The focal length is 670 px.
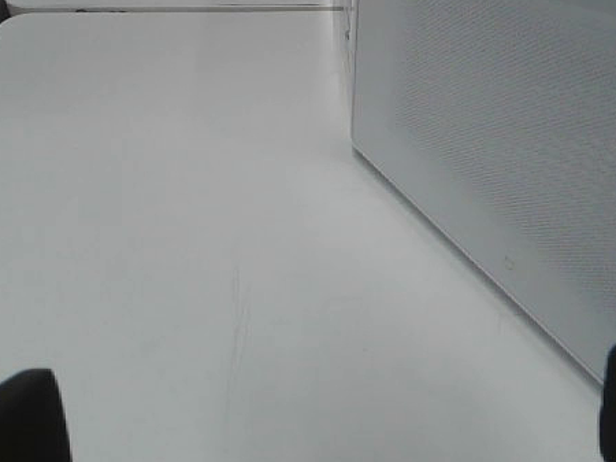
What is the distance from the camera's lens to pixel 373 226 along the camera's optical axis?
1.602ft

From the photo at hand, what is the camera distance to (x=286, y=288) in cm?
45.3

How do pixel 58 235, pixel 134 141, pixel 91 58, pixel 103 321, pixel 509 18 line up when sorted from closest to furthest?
pixel 509 18 → pixel 103 321 → pixel 58 235 → pixel 134 141 → pixel 91 58

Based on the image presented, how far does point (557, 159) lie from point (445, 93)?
0.289ft

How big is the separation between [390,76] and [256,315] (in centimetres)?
18.1

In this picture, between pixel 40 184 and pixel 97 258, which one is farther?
pixel 40 184

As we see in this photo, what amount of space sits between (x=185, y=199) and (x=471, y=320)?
0.756 feet

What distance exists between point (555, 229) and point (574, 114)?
0.072 m

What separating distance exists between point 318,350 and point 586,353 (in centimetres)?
16.0

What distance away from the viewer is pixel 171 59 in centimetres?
64.4

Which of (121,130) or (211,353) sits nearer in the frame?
(211,353)

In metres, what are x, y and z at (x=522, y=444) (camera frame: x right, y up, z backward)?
(0.119, -0.119, -0.371)

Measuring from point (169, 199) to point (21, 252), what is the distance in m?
0.108

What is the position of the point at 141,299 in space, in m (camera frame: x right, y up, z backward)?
(-0.110, -0.045, -0.452)

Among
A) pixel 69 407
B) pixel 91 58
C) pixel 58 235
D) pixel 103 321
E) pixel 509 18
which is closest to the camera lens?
pixel 509 18

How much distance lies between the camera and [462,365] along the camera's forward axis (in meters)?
0.407

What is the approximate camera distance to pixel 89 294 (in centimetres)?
45.7

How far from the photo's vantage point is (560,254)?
1.222 feet

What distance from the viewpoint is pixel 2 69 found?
64.2 cm

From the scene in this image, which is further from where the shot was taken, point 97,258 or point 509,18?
point 97,258

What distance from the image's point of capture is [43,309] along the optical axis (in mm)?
451

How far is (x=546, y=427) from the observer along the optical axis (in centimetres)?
37.8

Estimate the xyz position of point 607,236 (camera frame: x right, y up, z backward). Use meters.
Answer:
(0.151, -0.003, -0.336)
